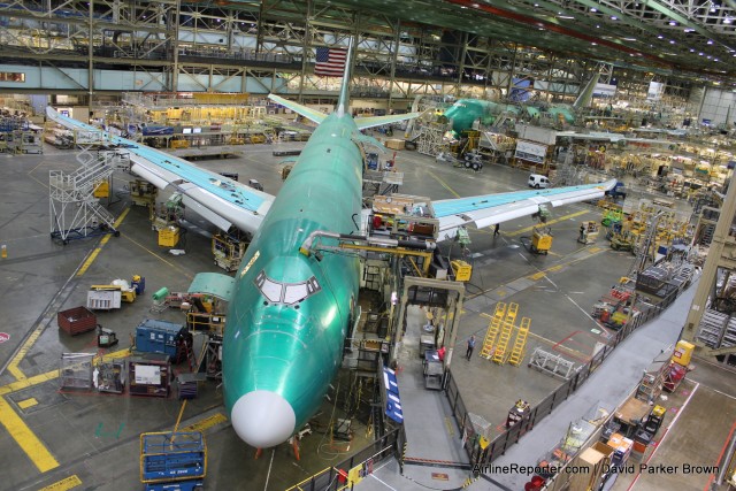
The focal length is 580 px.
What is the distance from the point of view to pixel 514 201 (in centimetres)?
4056

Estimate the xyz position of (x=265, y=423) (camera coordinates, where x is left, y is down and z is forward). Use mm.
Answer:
(2522, 4367, 14148)

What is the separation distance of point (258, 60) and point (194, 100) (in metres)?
16.5

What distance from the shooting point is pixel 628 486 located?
48.7ft

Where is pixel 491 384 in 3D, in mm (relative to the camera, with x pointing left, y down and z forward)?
(-5352, 6024, 25000)

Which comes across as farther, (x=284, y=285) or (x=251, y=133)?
(x=251, y=133)

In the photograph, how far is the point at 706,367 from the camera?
72.1 ft

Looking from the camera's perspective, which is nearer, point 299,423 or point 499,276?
point 299,423

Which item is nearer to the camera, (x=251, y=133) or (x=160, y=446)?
(x=160, y=446)

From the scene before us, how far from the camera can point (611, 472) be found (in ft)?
49.0

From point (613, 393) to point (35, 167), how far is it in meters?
46.9

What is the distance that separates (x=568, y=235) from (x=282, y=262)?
36126 mm

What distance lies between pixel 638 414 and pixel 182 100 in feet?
178

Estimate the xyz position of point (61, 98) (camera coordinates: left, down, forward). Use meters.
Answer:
(32.11, -15.42, 60.50)

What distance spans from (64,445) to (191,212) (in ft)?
82.8

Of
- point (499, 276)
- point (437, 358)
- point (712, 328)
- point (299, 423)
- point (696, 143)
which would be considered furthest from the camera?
point (696, 143)

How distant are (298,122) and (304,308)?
6322 cm

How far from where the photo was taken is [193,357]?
947 inches

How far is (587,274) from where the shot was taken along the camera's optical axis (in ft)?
129

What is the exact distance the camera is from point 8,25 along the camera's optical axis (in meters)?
56.4

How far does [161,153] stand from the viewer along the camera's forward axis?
4078cm

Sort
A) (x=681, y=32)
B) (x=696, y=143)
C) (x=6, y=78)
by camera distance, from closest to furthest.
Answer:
(x=6, y=78) < (x=681, y=32) < (x=696, y=143)

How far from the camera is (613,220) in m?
51.7
